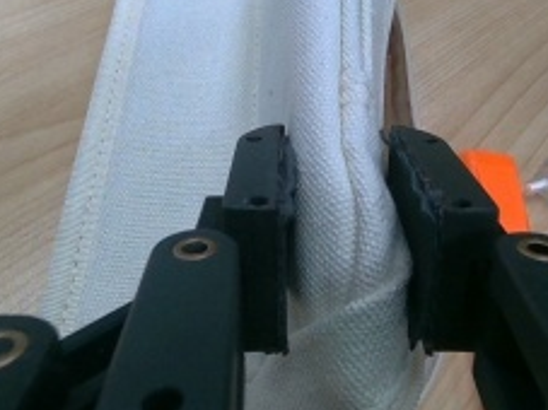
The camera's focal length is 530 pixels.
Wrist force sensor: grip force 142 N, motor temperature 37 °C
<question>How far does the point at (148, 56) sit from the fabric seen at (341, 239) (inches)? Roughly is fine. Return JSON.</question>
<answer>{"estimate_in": 5}</answer>
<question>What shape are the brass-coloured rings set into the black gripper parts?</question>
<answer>The brass-coloured rings are round.</answer>
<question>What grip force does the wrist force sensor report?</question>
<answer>142 N</answer>
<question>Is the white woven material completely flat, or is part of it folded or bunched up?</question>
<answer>Part of the white material is folded and bunched up.</answer>
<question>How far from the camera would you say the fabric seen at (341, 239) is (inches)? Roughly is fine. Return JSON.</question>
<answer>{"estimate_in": 4}</answer>
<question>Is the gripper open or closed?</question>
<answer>Partly open, with material between its jaws</answer>
